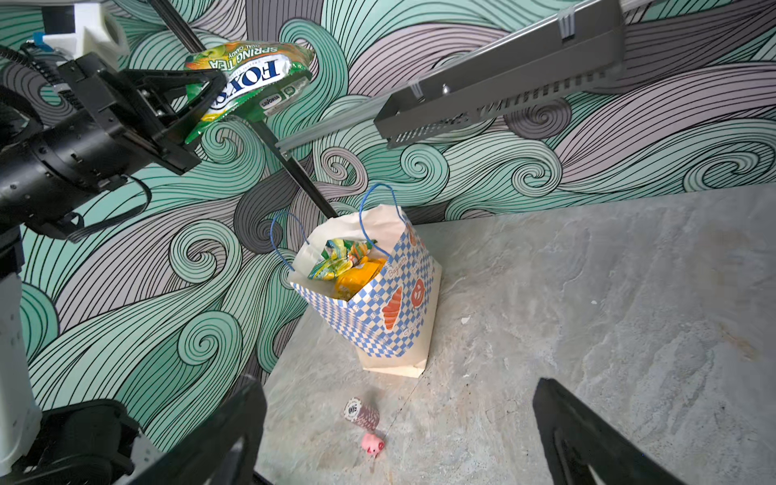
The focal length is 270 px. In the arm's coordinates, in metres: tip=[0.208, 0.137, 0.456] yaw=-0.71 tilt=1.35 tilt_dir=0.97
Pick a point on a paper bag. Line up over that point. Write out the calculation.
Paper bag: pixel (380, 314)
Where the gripper would land: below the picture
Gap right in the picture ≈ -0.153 m
Gap up in the picture ≈ 0.232 m
Picture right, in the arm's axes = (cos(yaw), sin(yaw)) = (cos(-0.71), sin(-0.71)) = (0.758, -0.652)
Picture up, in the arm's axes = (-sin(yaw), cos(yaw)) = (0.652, 0.758)
Move = gap right × picture right + gap up × picture up = -0.153 × (0.758, -0.652) + 0.232 × (0.652, 0.758) = (0.035, 0.276) m
New position = tip + move = (0.208, 0.137) + (0.035, 0.276) = (0.243, 0.413) m
Distance to move = √(0.035² + 0.276²) = 0.278 m
Lined up before the move (within 0.02 m)? 0.278 ≥ 0.02, so no
